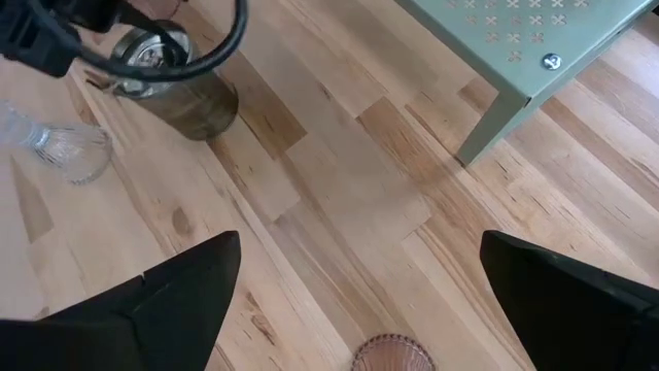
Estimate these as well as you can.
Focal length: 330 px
Seen from the camera, point <540, 318> lies at a depth of 0.081m.
When point <216, 116> and point <377, 328> are compared by camera distance, the farther is point <216, 116>.
From the lens, point <590, 288> is about 0.067m away.
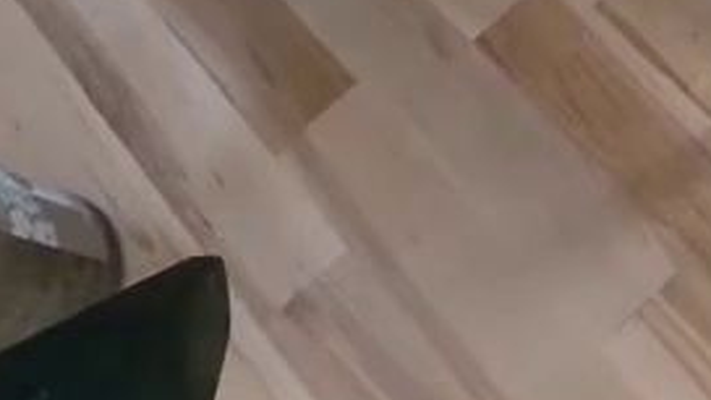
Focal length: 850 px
Seen from the camera, point <220, 9> lies at a depth of 0.366m.
From the lens, point <521, 210> is about 0.311m away.
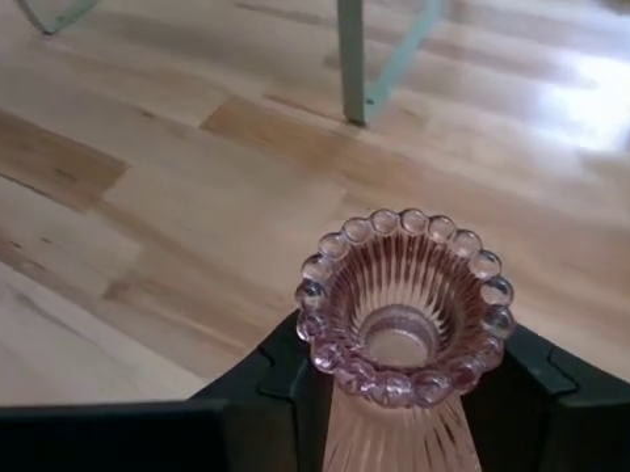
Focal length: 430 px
Seen from the camera, point <310, 161> lies at a depth of 0.269m.
From the lens, point <209, 324> is about 0.219m away.
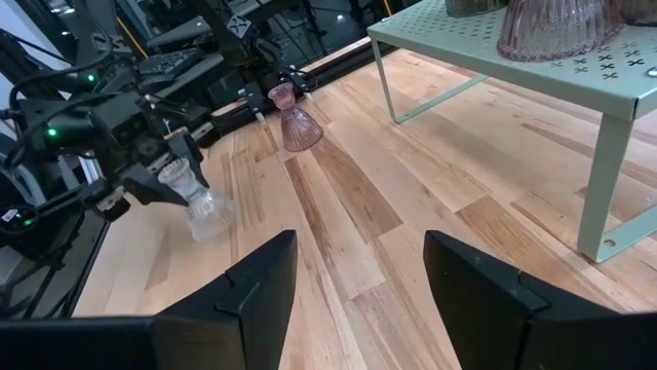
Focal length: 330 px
Seen from the camera, point <523, 192> lies at a depth of 0.308m.
From the lens, point <617, 120> is about 0.166m away.
